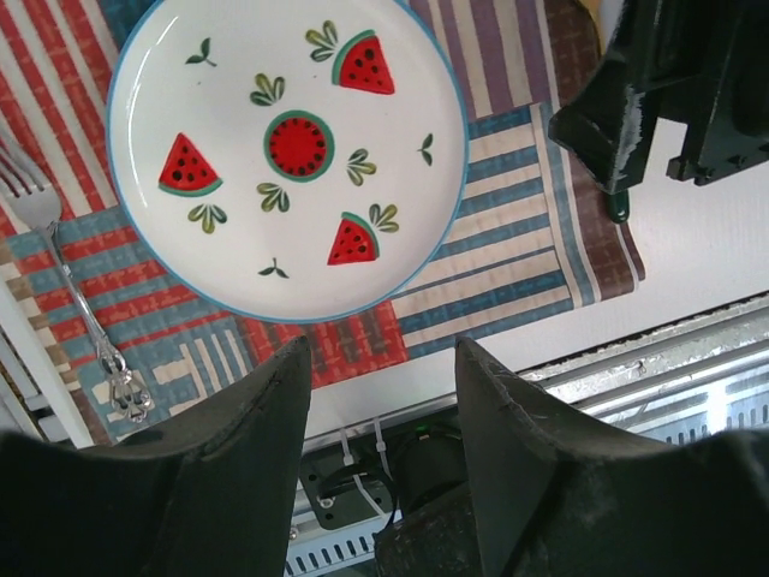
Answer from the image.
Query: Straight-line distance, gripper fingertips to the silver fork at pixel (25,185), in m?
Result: 0.257m
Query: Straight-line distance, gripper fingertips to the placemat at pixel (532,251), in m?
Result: 0.212m
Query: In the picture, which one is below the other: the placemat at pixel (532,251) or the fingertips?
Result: the fingertips
